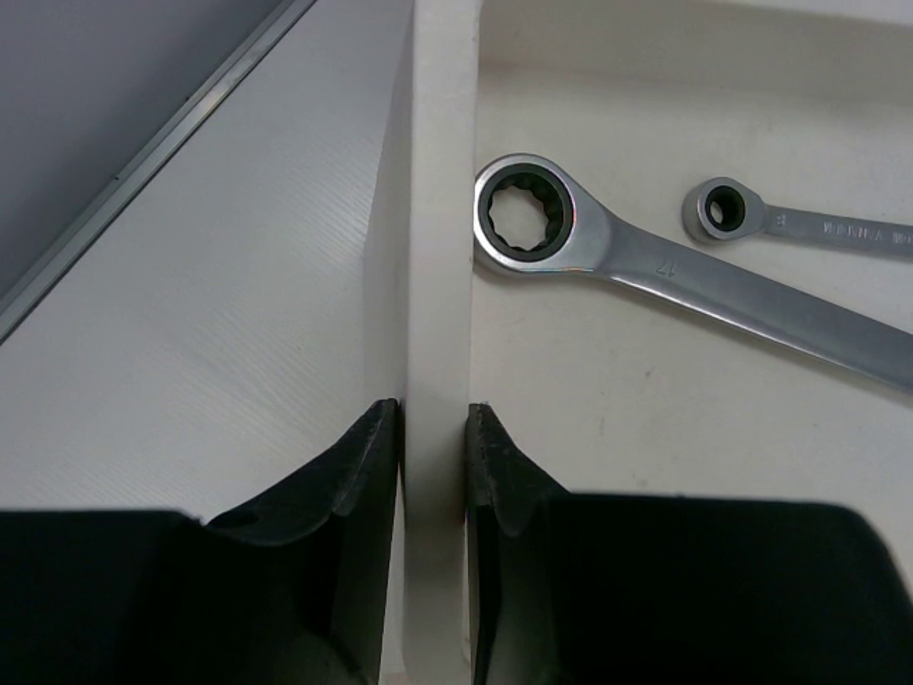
**Would the smaller wrench seen at (799, 221) be right of centre in a horizontally flipped copy of this image?
A. yes
B. no**
B

**A person faces the camera. To push the larger wrench seen at (642, 264) toward the smaller wrench seen at (799, 221), which way should they slide it, their left or right?
A. right
B. left**
B

